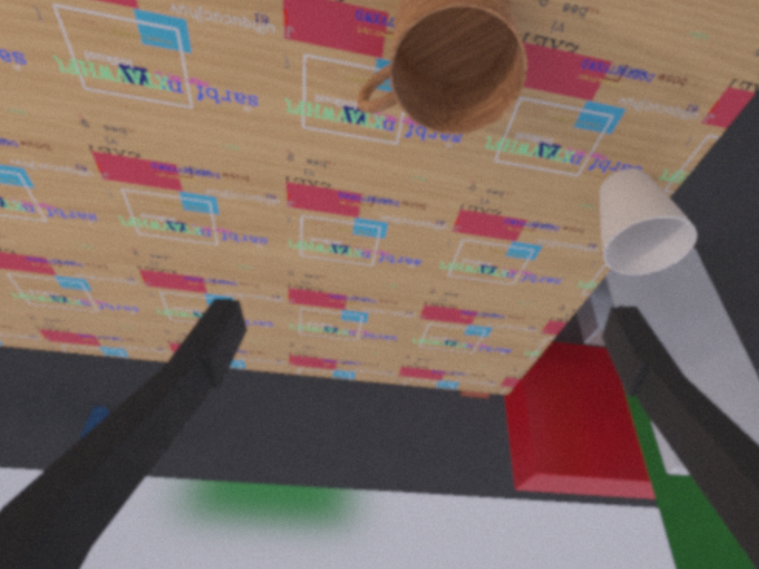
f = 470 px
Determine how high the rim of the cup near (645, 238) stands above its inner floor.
Approximately 8.4 cm

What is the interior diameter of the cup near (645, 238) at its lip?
Approximately 8.3 cm

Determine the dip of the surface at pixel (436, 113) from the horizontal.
Approximately 89 degrees

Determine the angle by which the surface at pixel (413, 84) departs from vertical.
Approximately 1 degree

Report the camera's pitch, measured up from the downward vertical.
Approximately 53 degrees

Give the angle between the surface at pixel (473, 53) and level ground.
Approximately 0 degrees

